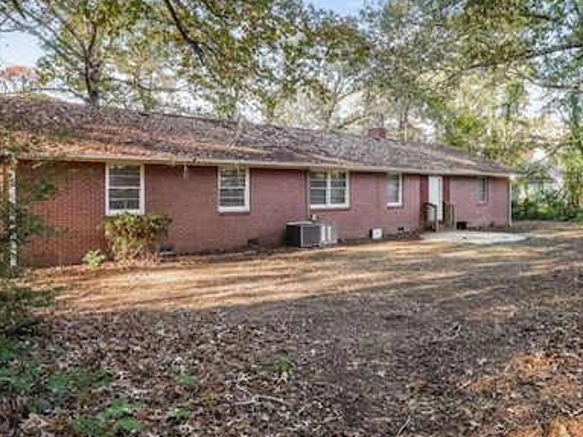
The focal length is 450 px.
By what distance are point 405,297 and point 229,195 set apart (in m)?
6.97

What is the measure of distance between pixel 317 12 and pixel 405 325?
13.3ft

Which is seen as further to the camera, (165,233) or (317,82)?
(165,233)

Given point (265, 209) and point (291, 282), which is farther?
point (265, 209)

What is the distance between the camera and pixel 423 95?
11.7 m

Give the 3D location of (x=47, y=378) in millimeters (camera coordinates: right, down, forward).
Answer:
(-1839, 1218, 3755)

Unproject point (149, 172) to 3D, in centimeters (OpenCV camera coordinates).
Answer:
(-333, -113, 1118)

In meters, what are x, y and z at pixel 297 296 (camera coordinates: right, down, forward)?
(0.13, 1.17, 6.87)

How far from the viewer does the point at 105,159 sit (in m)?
10.3

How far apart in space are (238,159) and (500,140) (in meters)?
18.5

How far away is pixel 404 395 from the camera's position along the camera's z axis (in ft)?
11.7

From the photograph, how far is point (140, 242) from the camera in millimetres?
10418

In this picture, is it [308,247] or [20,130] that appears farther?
[308,247]

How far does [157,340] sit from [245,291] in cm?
257

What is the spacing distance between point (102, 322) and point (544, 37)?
10897 mm

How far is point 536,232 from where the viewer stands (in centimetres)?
1579

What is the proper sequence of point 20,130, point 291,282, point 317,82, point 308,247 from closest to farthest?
point 317,82, point 291,282, point 20,130, point 308,247

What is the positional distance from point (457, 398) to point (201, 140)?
1043 centimetres

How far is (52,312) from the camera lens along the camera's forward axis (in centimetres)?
554

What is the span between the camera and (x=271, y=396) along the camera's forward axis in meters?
3.63

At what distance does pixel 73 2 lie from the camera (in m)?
6.62

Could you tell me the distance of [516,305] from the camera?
5.67 metres

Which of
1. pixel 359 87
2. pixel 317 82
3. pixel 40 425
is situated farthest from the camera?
pixel 359 87
